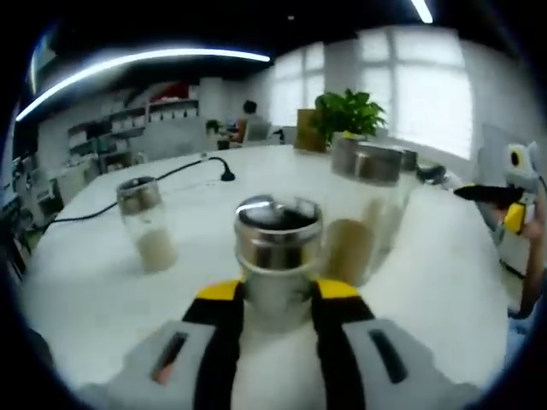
1. What distance separates the surface at (170, 77) from the surface at (138, 255)? Use mm. Number only.
5356
2. Of the two, the surface at (170, 77) and the surface at (138, 255), which is closest to the camera?
surface at (138, 255)
3. Which is nearer in depth, the surface at (345, 281) or the surface at (255, 231)?
surface at (255, 231)
